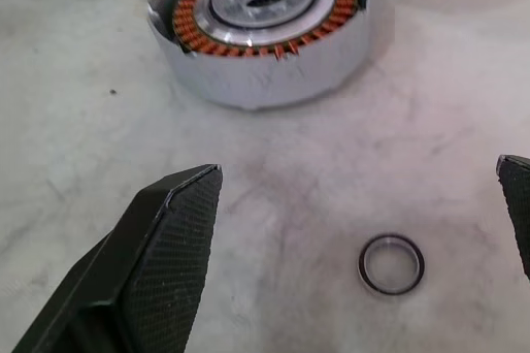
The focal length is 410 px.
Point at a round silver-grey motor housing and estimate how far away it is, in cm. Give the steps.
Location: (263, 3)
Edges: (157, 43), (369, 0)
Apparent size = sqrt((369 - 157)**2 + (43 - 0)**2) = 216 px
Real size ~ 8.4 cm
Distance from the camera = focal length * real size / apparent size = 410 * 8.4 / 216 = 15.9 cm
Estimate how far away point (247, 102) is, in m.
0.157
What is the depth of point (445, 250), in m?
0.122
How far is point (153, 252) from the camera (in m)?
0.065
